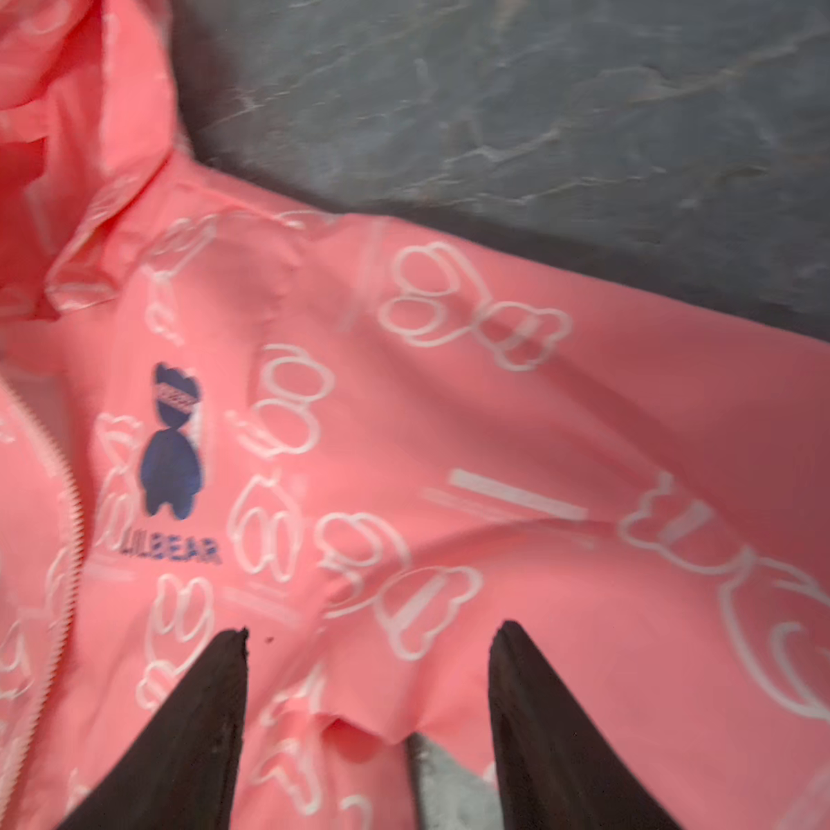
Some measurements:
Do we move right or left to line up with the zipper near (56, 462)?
left
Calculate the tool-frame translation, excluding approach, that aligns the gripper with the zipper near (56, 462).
left 17.5 cm / down 5.7 cm
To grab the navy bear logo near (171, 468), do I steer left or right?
left
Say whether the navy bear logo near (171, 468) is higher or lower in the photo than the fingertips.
higher
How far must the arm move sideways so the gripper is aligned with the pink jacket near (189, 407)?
left 8.0 cm
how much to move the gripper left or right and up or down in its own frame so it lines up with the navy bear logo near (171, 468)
left 9.2 cm / down 3.6 cm
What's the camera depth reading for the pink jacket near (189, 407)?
approx. 21.1 cm
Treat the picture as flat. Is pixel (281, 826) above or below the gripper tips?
below
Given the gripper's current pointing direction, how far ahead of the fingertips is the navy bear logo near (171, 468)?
approx. 12.1 cm
